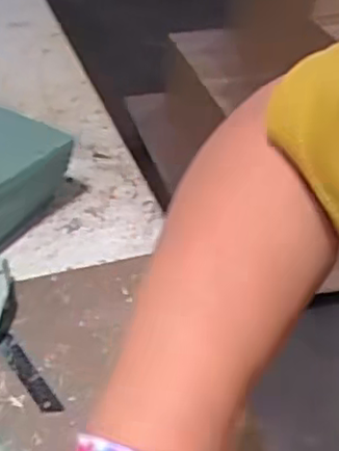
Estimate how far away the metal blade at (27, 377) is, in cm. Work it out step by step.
Edges: (3, 337), (55, 412)
Real span ≈ 7.1 cm
Span in pixels = √((55 - 3)² + (412 - 337)²) = 91 px
Focal length ≈ 690 px
Depth = focal length × real span / span in pixels = 690 × 7.1 / 91 = 53.8 cm
